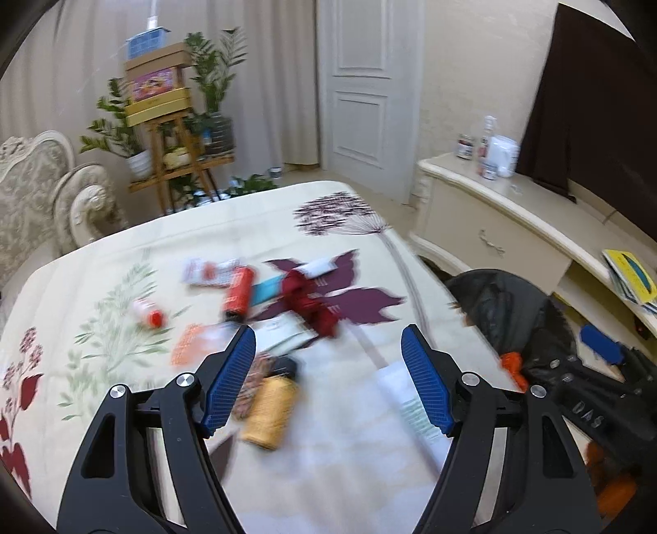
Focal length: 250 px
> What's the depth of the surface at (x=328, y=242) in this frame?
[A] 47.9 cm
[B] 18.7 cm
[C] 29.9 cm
[C] 29.9 cm
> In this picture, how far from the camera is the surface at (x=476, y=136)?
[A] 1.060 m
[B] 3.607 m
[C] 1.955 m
[A] 1.060 m
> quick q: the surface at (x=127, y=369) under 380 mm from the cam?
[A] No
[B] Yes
[B] Yes
